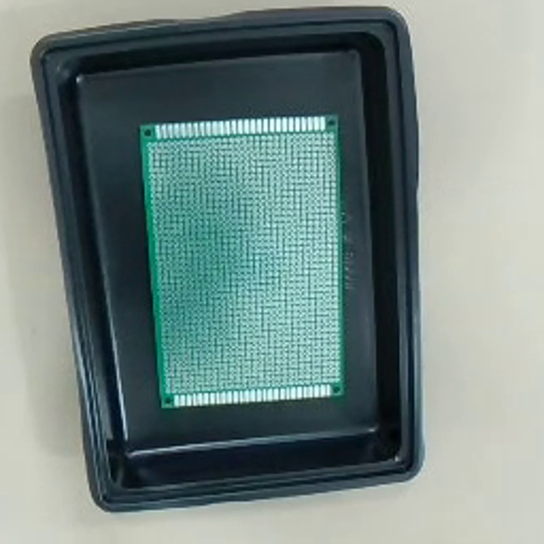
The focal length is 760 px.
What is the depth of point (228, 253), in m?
0.31
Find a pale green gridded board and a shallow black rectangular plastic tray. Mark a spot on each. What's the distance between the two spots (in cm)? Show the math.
Pale green gridded board: pixel (243, 190), depth ≈ 30.1 cm
Shallow black rectangular plastic tray: pixel (111, 81), depth ≈ 28.9 cm
Gap in the image plane ≈ 6.7 cm
Depth gap = 30.1 - 28.9 = 1.2 cm
Distance = sqrt(gap in the image plane^2 + depth gap^2) = sqrt(6.7^2 + 1.2^2) = 6.8 cm
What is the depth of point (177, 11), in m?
0.28
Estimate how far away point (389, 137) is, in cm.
27.0
